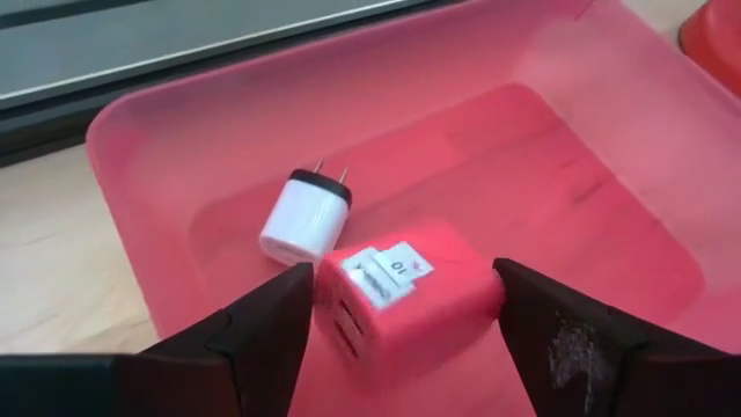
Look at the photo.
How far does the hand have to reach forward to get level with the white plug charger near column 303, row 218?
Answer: 42 millimetres or so.
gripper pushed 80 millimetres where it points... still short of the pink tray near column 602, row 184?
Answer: Yes.
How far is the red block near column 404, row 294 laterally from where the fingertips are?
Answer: Approximately 3 millimetres to the left.
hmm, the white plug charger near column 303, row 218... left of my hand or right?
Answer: Left, I think.
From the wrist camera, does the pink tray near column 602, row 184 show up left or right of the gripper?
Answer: Easy: right.
